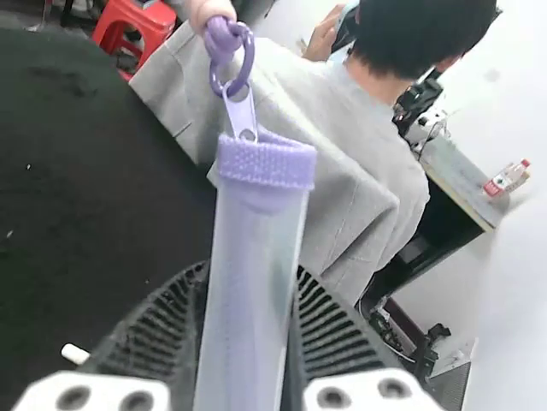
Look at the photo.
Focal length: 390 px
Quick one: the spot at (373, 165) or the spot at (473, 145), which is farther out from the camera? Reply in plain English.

It's the spot at (473, 145).

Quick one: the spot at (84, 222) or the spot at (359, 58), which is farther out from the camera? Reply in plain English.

It's the spot at (359, 58).

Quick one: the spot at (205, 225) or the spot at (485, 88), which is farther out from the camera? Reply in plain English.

It's the spot at (485, 88).

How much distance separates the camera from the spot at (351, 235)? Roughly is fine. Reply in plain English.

Its depth is about 61 centimeters.

